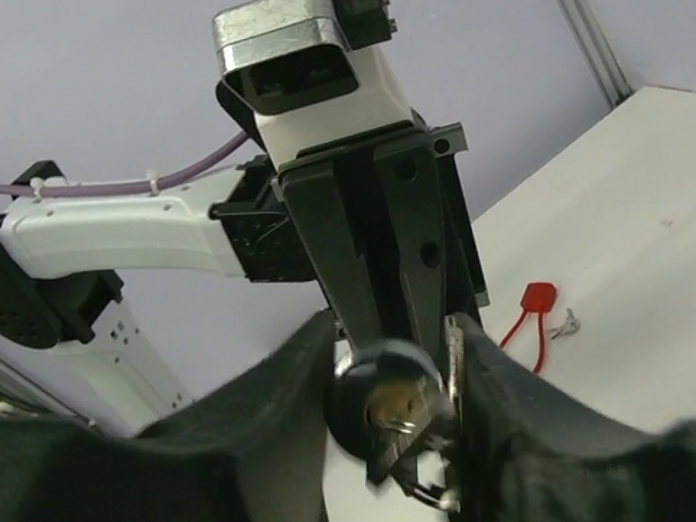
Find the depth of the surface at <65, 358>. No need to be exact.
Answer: Roughly 51 cm.
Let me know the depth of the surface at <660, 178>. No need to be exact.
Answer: Roughly 66 cm.
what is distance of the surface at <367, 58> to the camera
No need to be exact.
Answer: Roughly 20 cm.
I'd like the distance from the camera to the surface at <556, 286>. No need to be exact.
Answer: Roughly 65 cm.
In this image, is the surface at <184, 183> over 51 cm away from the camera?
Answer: Nope.
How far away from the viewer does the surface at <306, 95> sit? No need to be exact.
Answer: Roughly 20 cm.
